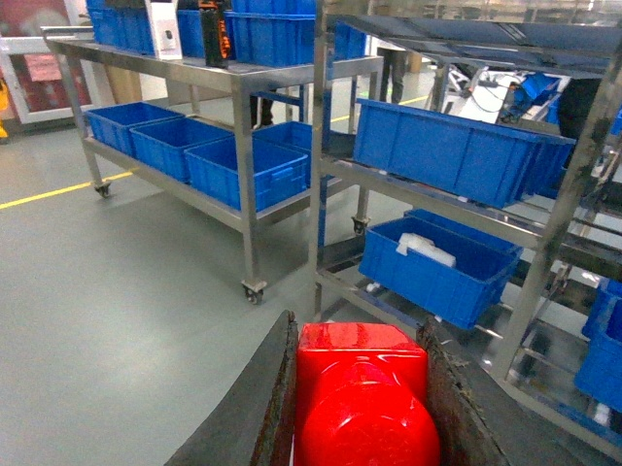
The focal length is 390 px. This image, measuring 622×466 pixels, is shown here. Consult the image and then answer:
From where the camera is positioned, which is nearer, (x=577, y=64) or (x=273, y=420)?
(x=273, y=420)

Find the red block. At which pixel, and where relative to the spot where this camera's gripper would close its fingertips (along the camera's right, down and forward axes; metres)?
[362,389], offset (0.000, 0.007, -0.022)

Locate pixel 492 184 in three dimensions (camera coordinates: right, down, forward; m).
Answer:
(0.412, -0.135, 0.906)

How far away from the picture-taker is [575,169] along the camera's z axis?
729mm

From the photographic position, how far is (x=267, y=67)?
142.2cm

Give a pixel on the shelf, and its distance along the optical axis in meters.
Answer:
(320, 146), 1.153 meters

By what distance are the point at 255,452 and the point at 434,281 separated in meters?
1.193

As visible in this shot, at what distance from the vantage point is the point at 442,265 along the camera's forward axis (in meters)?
1.160

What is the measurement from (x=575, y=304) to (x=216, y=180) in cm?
149.2

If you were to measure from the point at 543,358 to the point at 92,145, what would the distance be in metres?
2.408

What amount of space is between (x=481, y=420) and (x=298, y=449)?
0.115 ft

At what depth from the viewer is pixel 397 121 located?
103.4 cm

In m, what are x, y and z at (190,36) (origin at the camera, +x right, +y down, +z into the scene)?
(-0.509, -0.841, 1.576)

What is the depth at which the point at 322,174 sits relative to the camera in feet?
3.957

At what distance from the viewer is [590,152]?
0.712m

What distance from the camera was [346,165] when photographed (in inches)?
44.74

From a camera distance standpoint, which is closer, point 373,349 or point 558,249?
point 373,349

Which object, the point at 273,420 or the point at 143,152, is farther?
the point at 143,152

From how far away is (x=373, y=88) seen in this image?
1.717m
